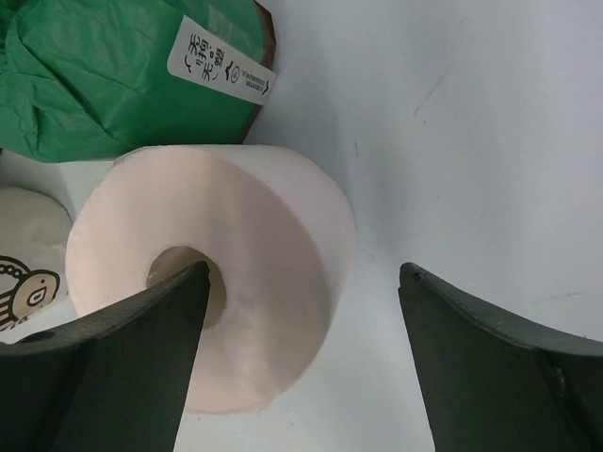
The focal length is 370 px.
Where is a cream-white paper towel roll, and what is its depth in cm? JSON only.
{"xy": [256, 207], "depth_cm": 12.6}
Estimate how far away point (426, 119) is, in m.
0.20
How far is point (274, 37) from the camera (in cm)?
21.1
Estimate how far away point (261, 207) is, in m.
0.13
